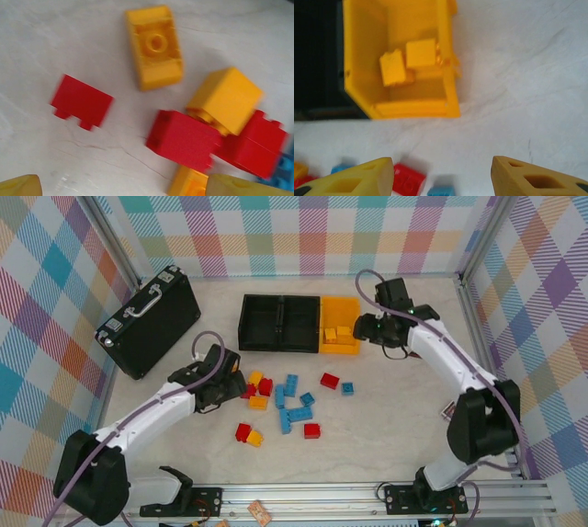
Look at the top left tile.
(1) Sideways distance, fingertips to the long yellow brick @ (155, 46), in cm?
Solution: 2.5 cm to the right
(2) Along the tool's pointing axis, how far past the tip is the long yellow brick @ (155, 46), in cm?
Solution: Approx. 9.5 cm
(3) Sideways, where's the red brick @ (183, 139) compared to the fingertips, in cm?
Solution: 4.1 cm to the right
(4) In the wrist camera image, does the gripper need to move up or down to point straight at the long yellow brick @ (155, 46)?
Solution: Up
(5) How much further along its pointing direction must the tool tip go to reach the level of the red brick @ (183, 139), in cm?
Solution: Approx. 5.4 cm
